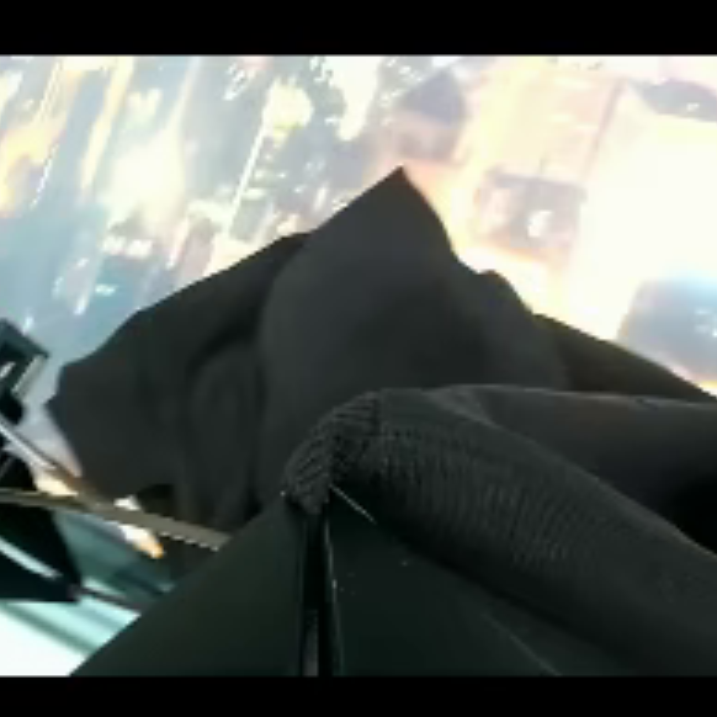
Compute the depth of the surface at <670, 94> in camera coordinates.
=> roughly 523 mm
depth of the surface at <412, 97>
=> roughly 565 mm
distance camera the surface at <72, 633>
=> roughly 517 mm
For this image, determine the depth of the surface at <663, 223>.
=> roughly 511 mm
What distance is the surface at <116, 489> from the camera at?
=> roughly 513 mm
